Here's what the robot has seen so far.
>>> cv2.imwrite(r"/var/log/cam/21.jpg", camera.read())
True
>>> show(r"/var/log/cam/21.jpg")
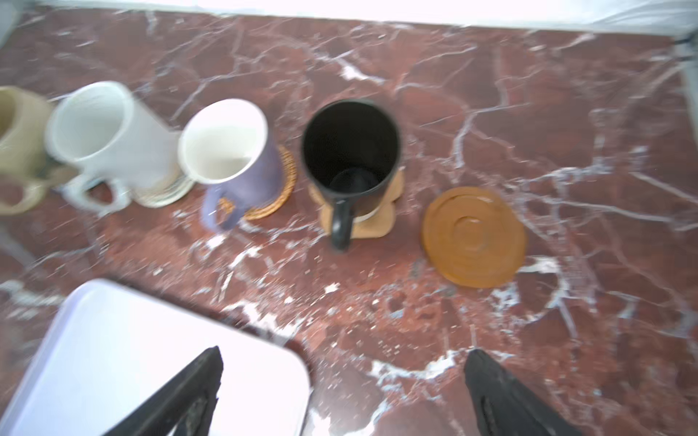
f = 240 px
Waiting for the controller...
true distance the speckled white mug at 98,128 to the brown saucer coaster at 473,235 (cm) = 45.3
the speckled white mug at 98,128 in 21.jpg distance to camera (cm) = 29.3
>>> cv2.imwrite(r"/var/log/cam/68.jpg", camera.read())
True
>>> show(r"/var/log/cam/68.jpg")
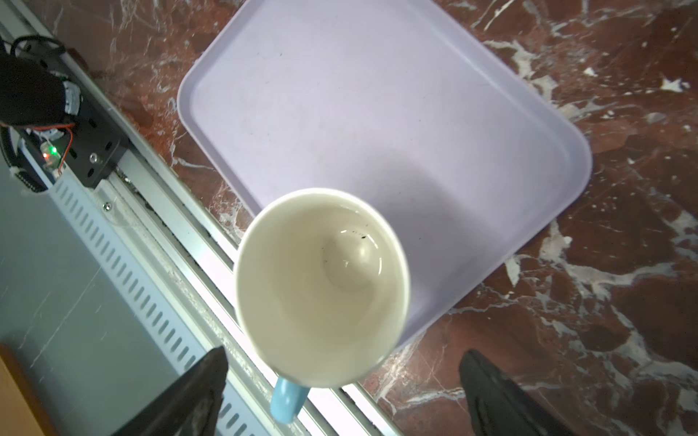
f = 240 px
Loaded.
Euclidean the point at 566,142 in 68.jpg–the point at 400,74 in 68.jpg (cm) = 13.2
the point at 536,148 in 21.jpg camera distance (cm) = 30.8
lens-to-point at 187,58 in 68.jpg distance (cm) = 26.3
